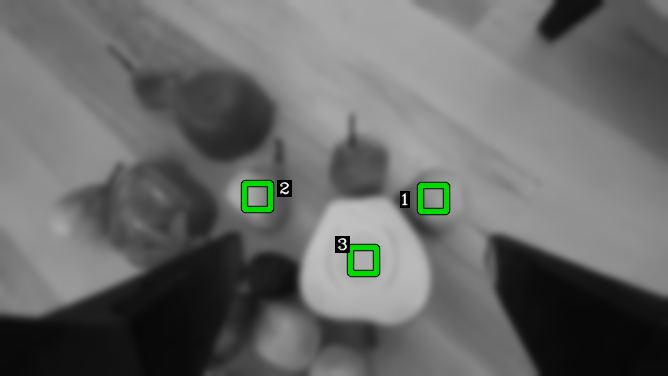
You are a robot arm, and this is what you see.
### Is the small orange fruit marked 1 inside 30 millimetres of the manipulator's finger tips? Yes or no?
no

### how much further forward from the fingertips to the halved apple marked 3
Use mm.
30 millimetres

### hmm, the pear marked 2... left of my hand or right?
left

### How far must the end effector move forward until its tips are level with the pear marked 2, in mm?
53 millimetres

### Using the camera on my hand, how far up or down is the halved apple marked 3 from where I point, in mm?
24 millimetres down

